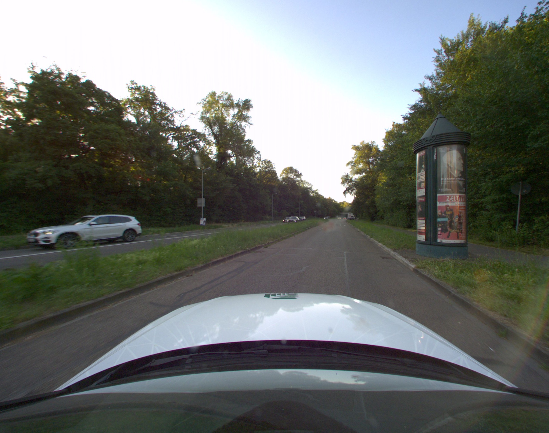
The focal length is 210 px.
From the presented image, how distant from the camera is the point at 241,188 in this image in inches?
1736

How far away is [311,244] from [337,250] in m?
1.95

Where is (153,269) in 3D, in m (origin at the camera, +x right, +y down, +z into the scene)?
(-3.08, 1.32, 5.07)

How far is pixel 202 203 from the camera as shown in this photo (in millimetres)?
25090

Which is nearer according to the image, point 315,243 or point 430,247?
point 430,247

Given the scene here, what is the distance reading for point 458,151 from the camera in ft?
23.6

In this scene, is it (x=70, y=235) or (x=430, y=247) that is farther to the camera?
(x=70, y=235)

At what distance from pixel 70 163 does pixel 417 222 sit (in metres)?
22.4

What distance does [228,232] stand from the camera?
1125 centimetres

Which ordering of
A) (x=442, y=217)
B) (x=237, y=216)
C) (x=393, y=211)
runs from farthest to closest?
(x=237, y=216), (x=393, y=211), (x=442, y=217)

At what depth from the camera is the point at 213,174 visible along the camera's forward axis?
29.6 m

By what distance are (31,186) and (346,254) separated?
20.0 metres

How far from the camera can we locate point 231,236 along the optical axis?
32.6 ft

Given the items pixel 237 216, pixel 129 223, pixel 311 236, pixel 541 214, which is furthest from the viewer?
pixel 237 216

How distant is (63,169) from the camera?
16.3 metres

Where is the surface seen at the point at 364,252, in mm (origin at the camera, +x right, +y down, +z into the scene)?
(3814, 1629, 9110)

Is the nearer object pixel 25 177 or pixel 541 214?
pixel 541 214

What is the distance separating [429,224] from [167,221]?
993 inches

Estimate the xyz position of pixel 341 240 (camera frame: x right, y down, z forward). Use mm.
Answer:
(4280, 1660, 13914)

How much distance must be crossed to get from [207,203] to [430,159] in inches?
1140

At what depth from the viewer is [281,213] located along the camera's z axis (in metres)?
75.3

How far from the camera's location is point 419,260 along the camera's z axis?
656 cm

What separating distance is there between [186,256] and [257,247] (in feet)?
13.7
